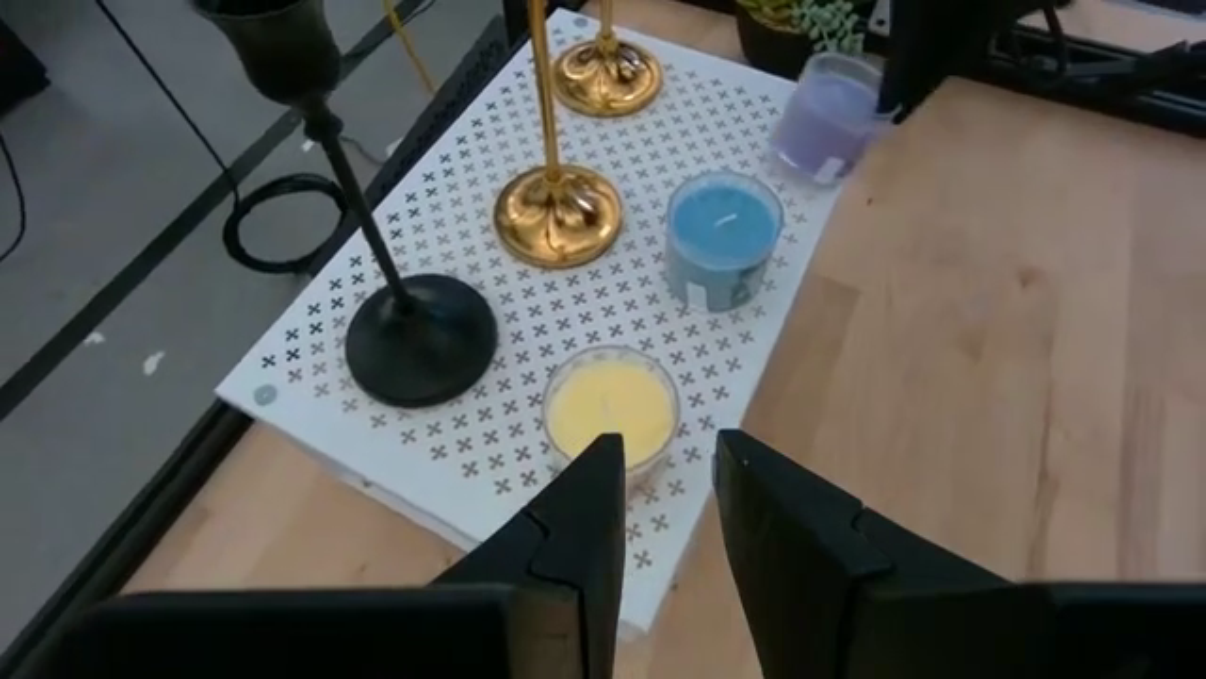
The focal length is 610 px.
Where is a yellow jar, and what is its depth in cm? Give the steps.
Pixel: (613, 414)
Edge pixels: (544, 396), (678, 422)
Apparent size = sqrt((678 - 544)^2 + (422 - 396)^2) = 136 px
Actual size ≈ 4.9 cm
Depth = focal length * actual size / apparent size = 610 * 4.9 / 136 = 22.0 cm
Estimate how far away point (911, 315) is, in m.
0.451
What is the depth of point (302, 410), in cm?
26.8
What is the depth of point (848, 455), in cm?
40.0
